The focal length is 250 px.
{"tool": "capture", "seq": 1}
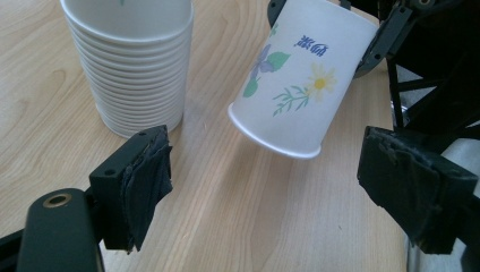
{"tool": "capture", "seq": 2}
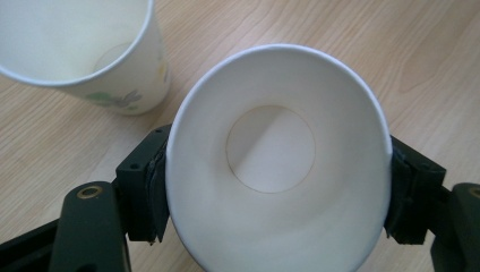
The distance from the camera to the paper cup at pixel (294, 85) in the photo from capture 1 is 5.2in.
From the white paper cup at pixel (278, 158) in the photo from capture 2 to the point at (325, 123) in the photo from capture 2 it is 1.6in.
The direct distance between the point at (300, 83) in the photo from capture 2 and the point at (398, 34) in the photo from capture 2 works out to 6.0in.
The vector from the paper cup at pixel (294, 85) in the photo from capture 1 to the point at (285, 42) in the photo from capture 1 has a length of 0.9in.
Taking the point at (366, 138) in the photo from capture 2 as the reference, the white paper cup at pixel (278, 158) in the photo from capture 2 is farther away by 2.1in.
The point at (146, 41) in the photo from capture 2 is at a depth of 4.0in.
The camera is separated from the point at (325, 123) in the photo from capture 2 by 4.2in.
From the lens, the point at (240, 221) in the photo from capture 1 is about 7.6in away.
